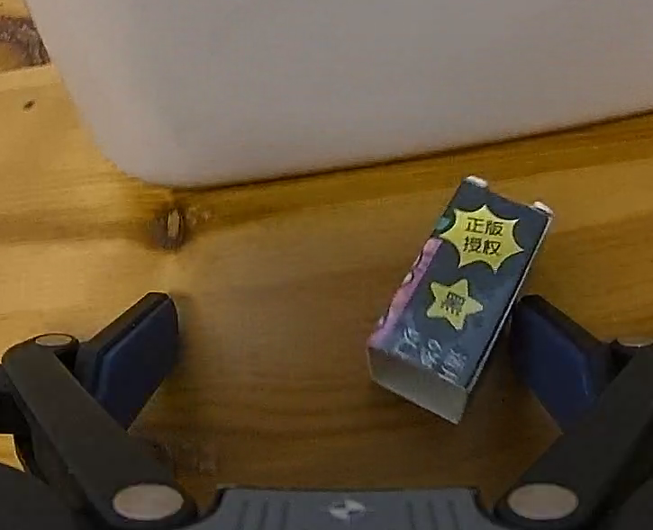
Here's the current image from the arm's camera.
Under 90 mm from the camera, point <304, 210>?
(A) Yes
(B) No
(B)
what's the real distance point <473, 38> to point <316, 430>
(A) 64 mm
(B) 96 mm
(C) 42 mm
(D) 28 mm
(B)
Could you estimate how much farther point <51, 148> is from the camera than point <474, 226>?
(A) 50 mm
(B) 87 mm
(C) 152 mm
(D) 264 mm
(A)
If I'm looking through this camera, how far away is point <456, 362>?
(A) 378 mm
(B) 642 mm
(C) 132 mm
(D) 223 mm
(C)
